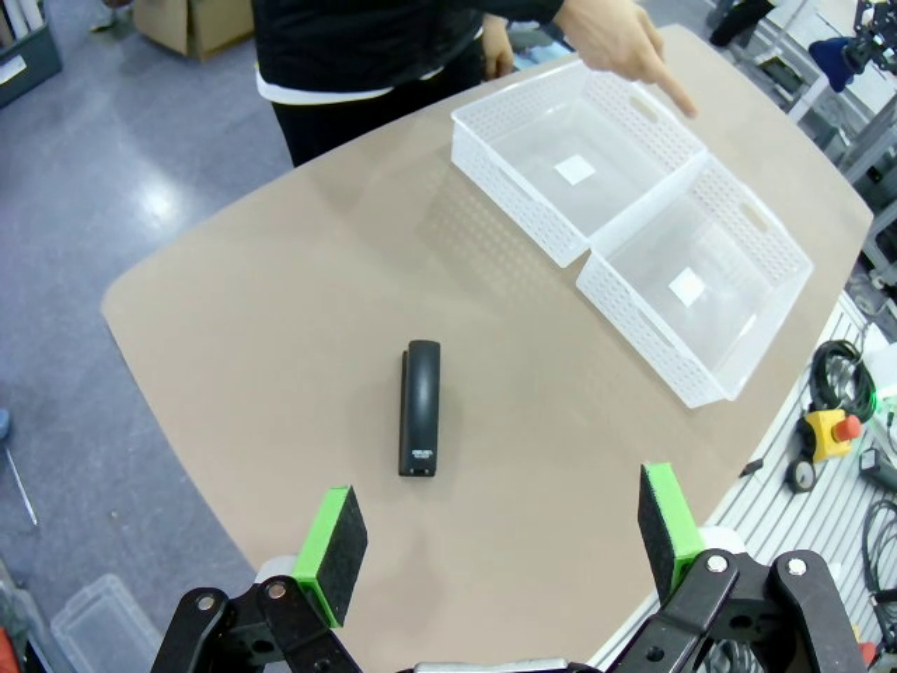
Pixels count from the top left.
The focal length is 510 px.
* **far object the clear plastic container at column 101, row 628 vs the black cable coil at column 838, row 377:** The clear plastic container
